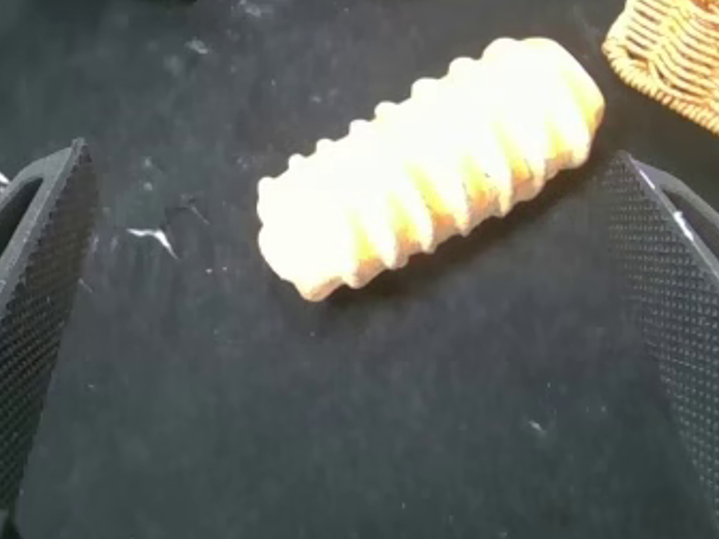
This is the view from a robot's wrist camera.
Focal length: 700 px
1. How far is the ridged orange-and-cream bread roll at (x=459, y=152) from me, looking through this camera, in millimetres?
approximately 263 millimetres
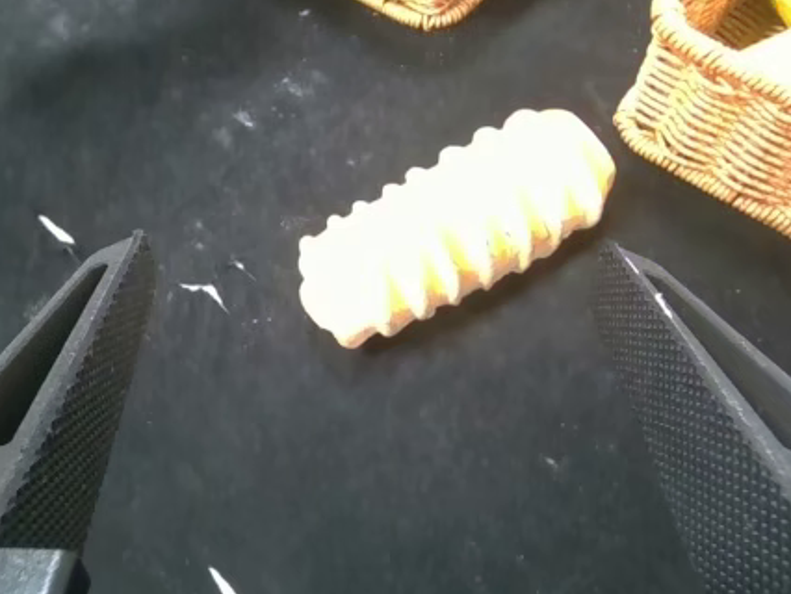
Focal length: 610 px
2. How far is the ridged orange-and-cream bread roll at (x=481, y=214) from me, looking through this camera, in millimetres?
approximately 249 millimetres
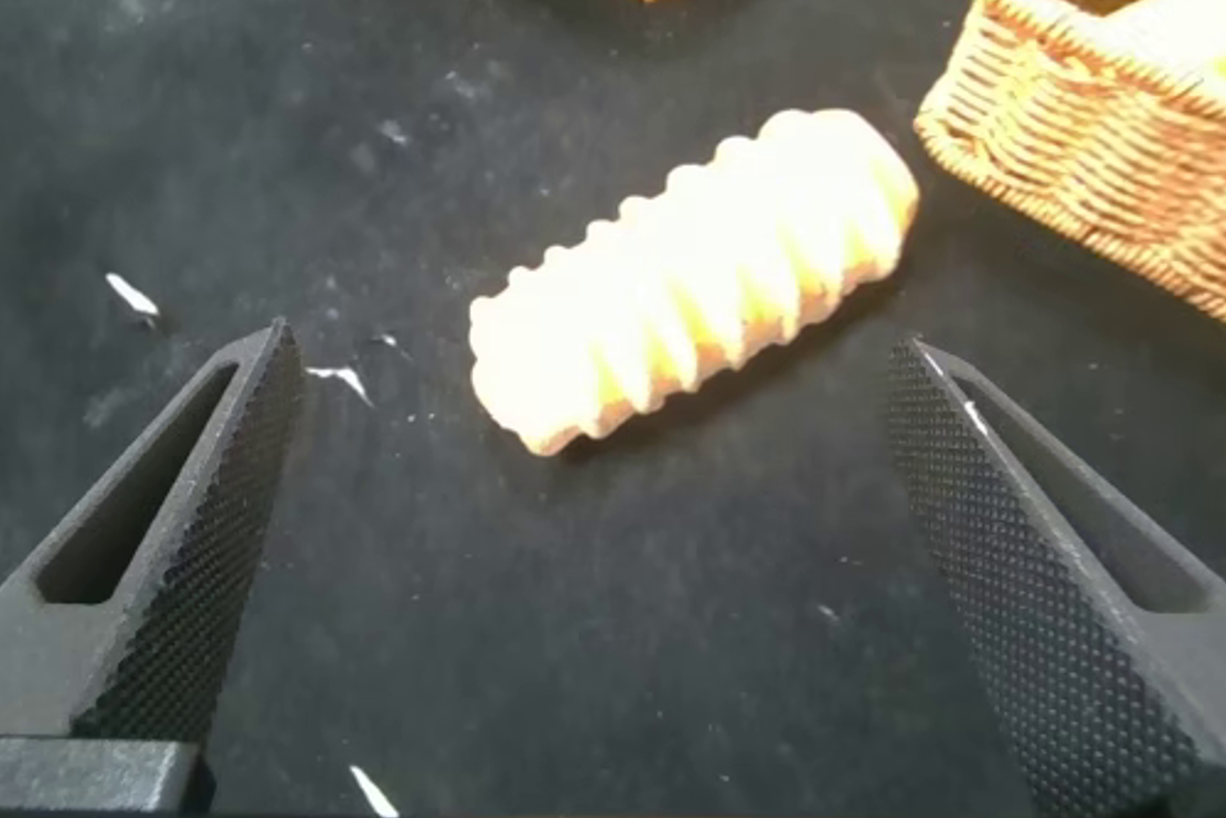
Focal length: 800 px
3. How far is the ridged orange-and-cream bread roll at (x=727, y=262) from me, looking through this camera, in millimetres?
approximately 231 millimetres
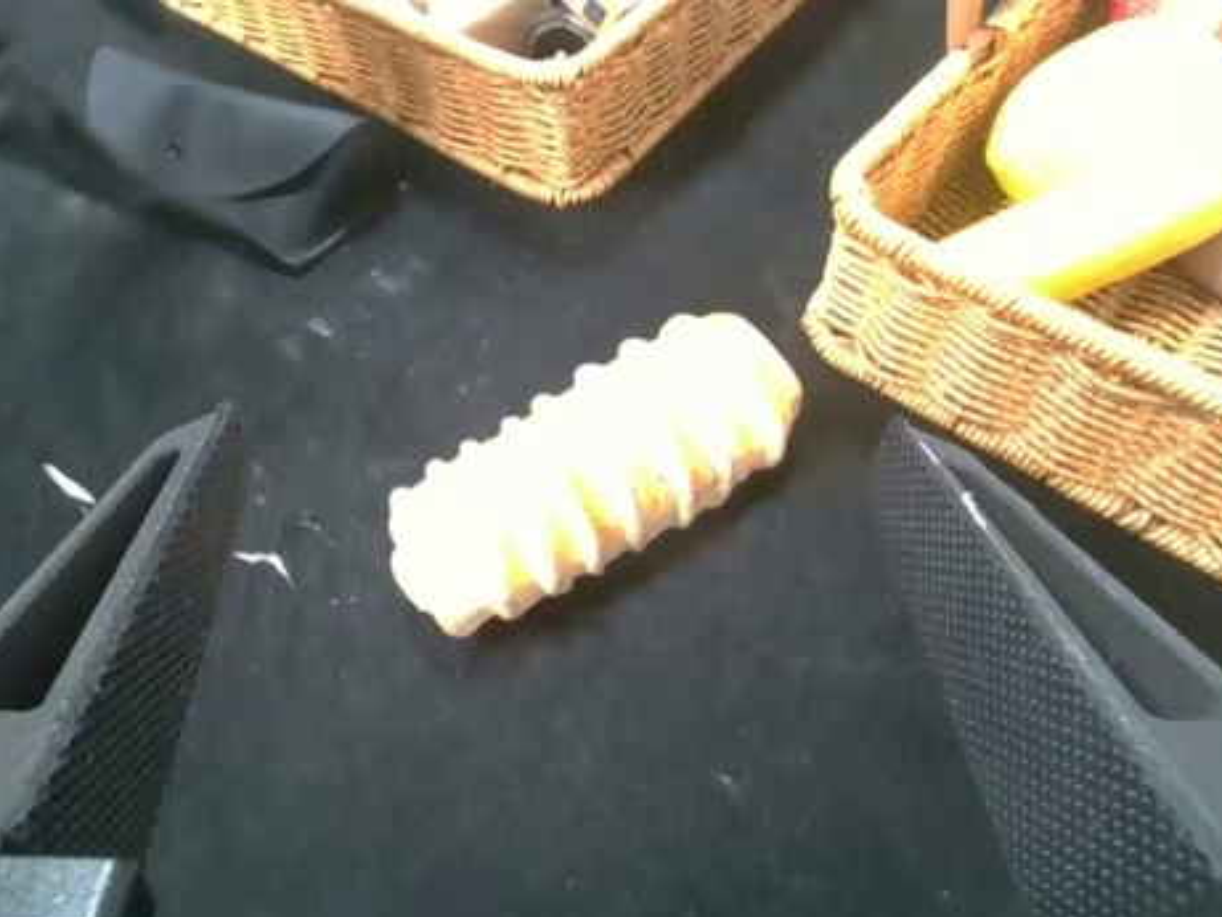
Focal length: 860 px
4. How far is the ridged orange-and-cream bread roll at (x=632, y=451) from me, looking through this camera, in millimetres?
approximately 273 millimetres
